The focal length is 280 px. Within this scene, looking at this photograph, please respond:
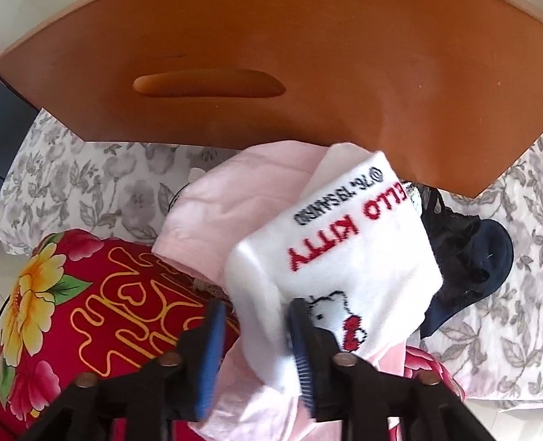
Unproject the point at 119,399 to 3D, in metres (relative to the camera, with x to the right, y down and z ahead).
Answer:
(-0.042, 0.050, 0.058)

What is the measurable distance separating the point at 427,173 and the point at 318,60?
107 millimetres

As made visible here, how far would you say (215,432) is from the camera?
3.68 inches

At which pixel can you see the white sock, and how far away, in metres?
(340, 257), 0.120 metres

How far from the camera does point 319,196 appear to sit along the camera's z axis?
128mm

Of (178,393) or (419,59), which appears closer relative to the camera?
(178,393)

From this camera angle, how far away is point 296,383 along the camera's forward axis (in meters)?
0.100

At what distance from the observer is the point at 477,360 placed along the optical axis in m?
0.224

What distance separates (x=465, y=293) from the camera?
0.219 metres

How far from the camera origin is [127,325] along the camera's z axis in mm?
142

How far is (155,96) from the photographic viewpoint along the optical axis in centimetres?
16.1

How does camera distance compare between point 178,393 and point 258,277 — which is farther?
point 258,277

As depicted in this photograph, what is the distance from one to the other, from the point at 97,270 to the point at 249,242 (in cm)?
12.5

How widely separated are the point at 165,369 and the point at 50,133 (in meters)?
0.655

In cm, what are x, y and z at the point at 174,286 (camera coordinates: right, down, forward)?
(-6.3, 4.3, 17.2)

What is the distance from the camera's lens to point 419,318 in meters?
0.121

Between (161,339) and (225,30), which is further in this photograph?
(161,339)

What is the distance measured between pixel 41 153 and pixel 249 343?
24.63 inches
